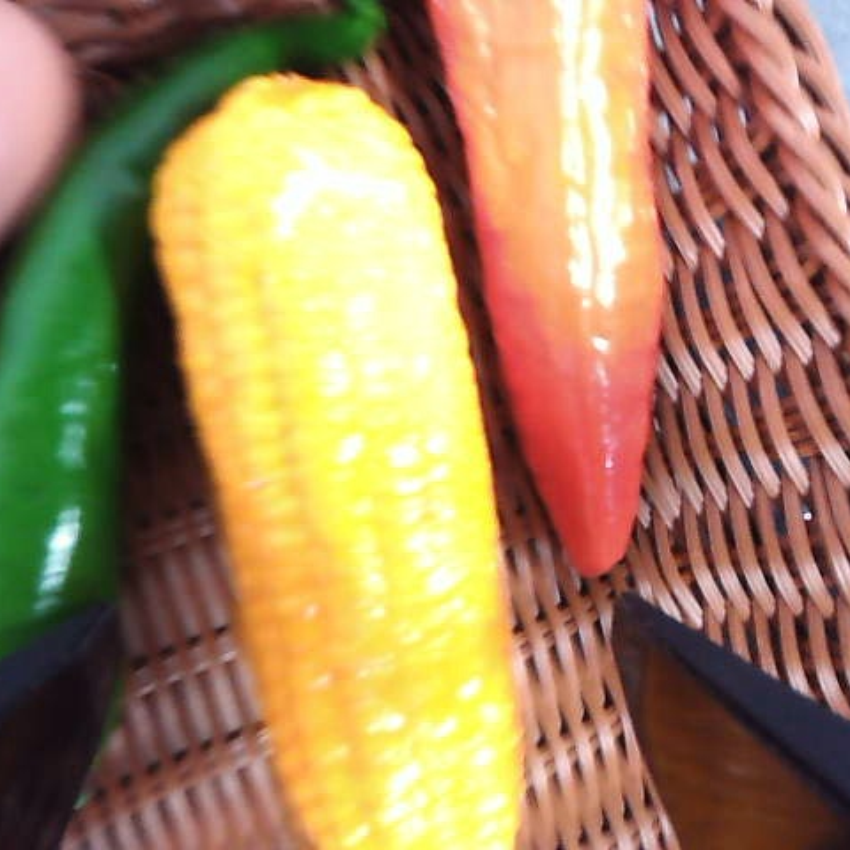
> After spinning the image a half circle, would the green pepper at <30, 556> lie right or left of centre?
right
> Sliding the camera sideways to centre the basket at <778, 540>, which way should it move, left or right?
right
> If you extend the line from the green pepper at <30, 556> through the corn beyond the corn, does it keep heading left or right horizontally?
right
